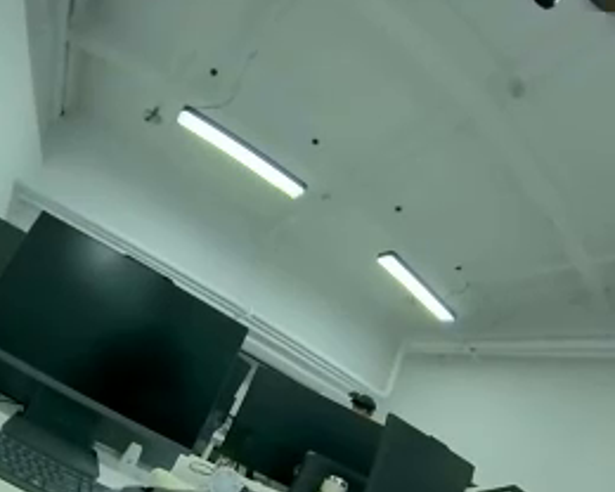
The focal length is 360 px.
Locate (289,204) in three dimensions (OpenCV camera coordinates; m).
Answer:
(-0.187, -0.462, 4.179)

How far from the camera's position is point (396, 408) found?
4.65 meters

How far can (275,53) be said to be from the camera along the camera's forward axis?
9.440 ft

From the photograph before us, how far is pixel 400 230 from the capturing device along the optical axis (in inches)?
161.99

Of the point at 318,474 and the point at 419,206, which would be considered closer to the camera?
the point at 318,474

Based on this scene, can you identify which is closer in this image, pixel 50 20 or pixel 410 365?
pixel 50 20

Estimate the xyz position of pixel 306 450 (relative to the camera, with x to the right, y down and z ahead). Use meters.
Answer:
(0.042, 0.727, 1.220)

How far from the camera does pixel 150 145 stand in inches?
150.15

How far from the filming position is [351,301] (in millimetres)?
4816

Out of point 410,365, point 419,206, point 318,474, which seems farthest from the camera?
point 410,365

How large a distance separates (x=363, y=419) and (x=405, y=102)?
2.51 meters

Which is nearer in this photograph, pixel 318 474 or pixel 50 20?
pixel 318 474

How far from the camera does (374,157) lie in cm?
350.6

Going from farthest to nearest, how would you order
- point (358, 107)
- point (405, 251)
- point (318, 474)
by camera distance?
point (405, 251) > point (358, 107) > point (318, 474)

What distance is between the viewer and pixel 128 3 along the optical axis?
2.56m

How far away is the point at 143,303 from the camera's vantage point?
2.215ft

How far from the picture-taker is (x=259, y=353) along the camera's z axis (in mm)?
3839

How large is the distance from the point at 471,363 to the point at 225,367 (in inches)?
182.71

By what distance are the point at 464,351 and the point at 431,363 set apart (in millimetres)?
452

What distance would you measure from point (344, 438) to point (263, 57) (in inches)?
110.40

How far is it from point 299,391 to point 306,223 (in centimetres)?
314.6

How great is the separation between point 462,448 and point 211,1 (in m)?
4.90

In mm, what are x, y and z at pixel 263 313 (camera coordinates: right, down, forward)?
(-458, 741, 3999)
